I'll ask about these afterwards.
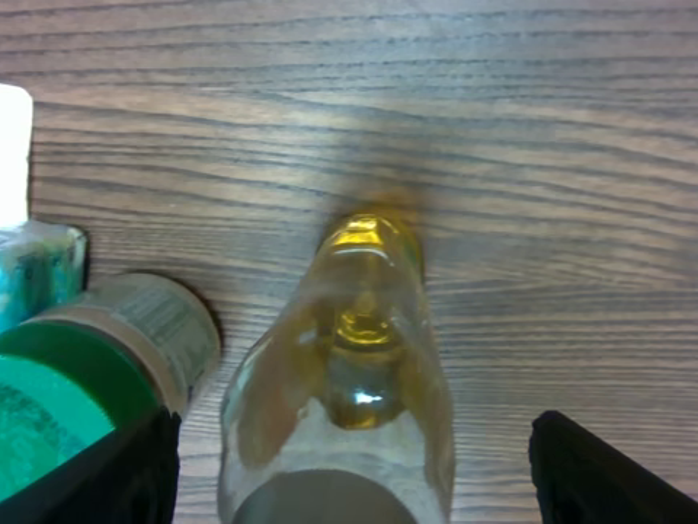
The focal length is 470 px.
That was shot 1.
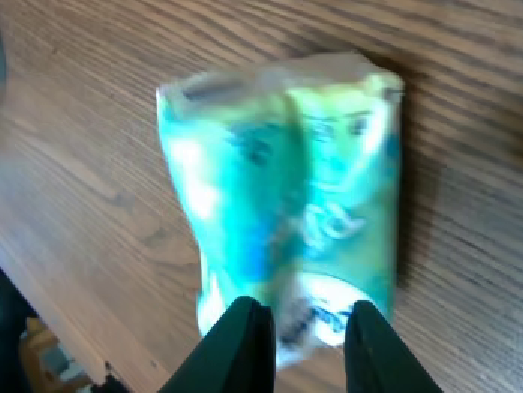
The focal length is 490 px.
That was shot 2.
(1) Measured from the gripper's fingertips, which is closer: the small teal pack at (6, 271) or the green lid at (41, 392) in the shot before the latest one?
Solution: The green lid.
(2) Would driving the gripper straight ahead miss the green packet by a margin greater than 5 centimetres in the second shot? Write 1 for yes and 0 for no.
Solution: 0
